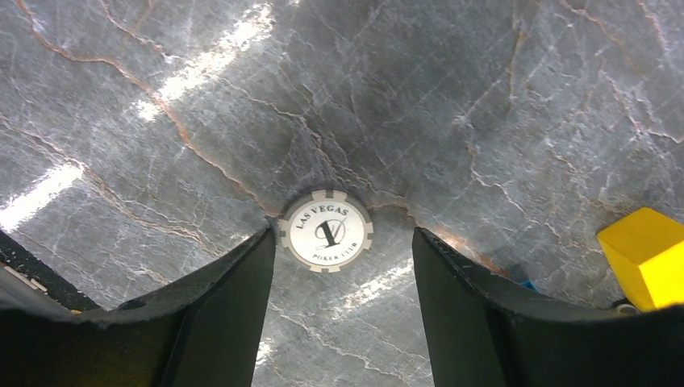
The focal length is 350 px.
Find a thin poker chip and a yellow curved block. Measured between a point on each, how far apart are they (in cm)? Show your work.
Thin poker chip: pixel (326, 225), depth: about 14.8 cm
Yellow curved block: pixel (642, 241), depth: about 14.8 cm
Difference across the image: about 13.5 cm
Depth difference = 14.8 - 14.8 = 0.0 cm
Total distance = sqrt(difference across the image^2 + depth difference^2) = sqrt(13.5^2 + 0.0^2) = 13.5 cm
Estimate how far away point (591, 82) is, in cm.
13.4
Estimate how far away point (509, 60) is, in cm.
12.8
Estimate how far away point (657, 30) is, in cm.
12.7
